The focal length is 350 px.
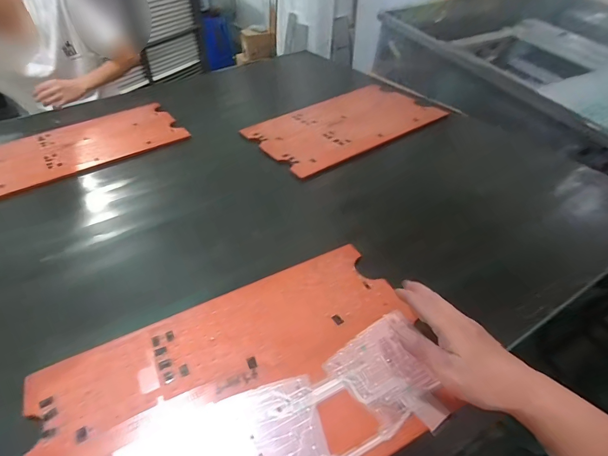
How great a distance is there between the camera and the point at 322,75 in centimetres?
215.8

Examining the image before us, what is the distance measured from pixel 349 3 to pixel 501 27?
949 mm

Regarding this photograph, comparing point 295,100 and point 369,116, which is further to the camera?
point 295,100

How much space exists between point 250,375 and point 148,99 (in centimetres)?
207.8

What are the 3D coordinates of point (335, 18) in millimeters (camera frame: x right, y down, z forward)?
(164, -1153, 1926)

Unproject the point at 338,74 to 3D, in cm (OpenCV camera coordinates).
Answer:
(19.9, -92.6, 210.3)

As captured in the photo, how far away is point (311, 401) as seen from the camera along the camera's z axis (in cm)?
38.8

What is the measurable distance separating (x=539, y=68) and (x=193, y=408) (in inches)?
57.12

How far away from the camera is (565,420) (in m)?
0.314

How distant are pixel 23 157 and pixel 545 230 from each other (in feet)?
3.776

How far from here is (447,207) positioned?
85.0cm

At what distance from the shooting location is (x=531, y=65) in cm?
124.1

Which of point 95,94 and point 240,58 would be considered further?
point 240,58

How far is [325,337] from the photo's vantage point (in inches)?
17.52

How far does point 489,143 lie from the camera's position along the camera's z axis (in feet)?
2.432

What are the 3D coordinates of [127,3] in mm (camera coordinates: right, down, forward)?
(-870, -1101, 1626)

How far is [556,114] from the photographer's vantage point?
2.594 feet

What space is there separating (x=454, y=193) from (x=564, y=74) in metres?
0.757

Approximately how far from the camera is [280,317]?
0.466m

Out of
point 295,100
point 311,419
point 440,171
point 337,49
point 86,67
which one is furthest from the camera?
point 295,100

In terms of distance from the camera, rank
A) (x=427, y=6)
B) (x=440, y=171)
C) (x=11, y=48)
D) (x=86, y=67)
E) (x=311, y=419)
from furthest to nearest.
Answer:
(x=427, y=6), (x=86, y=67), (x=11, y=48), (x=440, y=171), (x=311, y=419)

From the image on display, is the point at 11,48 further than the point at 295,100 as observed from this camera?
No

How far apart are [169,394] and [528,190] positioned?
29.17 inches
